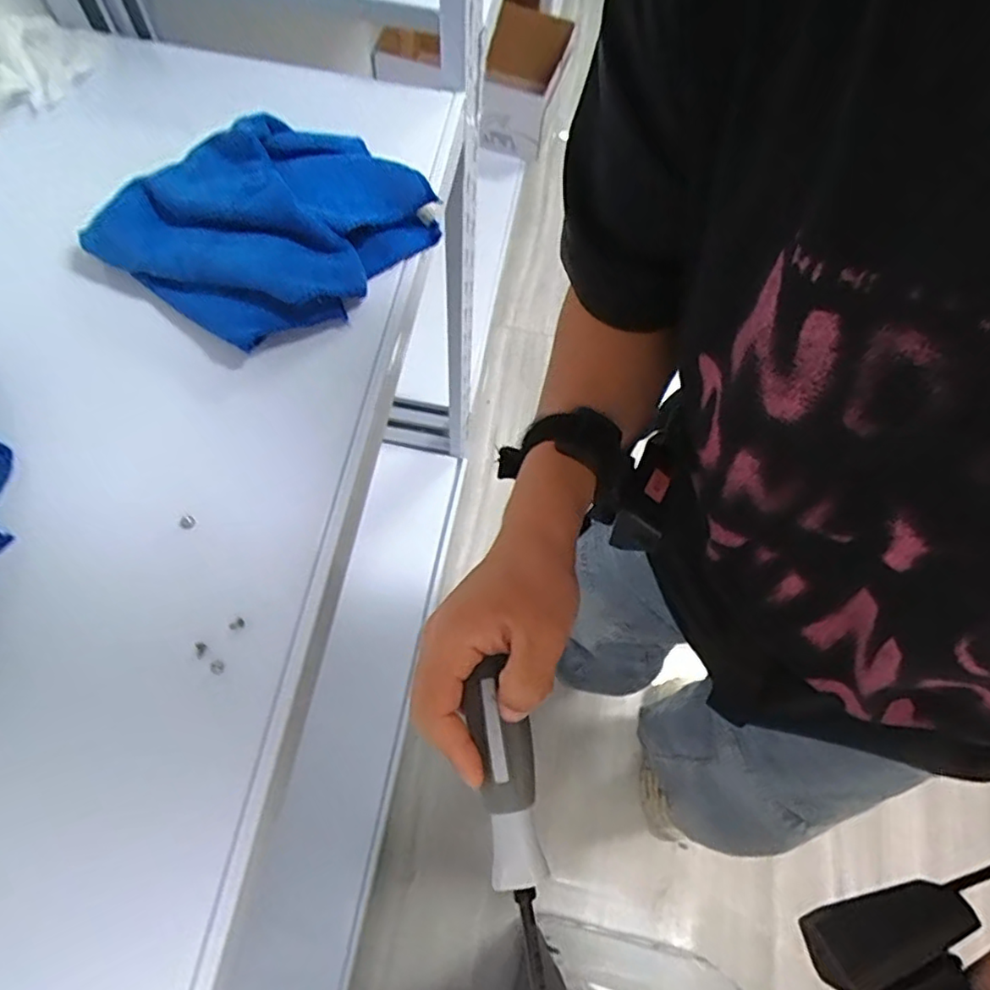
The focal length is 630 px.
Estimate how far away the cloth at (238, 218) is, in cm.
48.3
